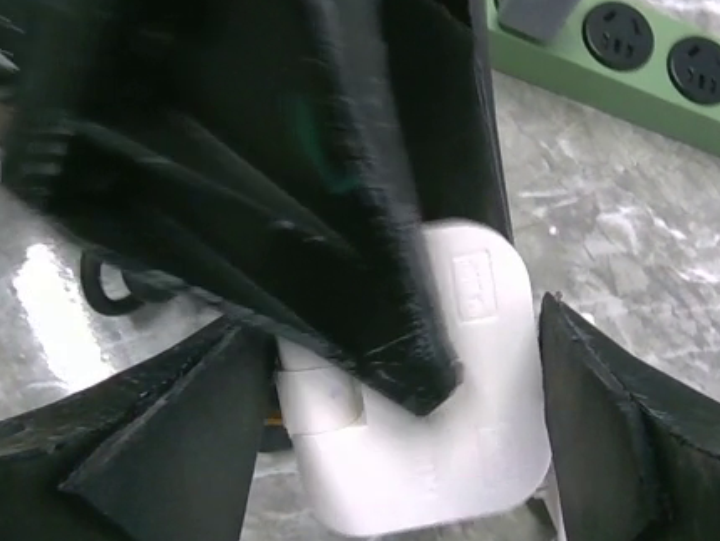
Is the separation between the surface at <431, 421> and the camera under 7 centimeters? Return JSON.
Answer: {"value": false}
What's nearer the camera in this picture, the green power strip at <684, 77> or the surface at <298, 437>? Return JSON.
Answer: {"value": "surface at <298, 437>"}
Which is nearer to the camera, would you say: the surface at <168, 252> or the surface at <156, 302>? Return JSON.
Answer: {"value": "surface at <168, 252>"}
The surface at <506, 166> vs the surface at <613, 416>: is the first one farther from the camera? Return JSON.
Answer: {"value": true}
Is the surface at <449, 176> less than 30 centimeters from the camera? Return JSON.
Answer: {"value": true}
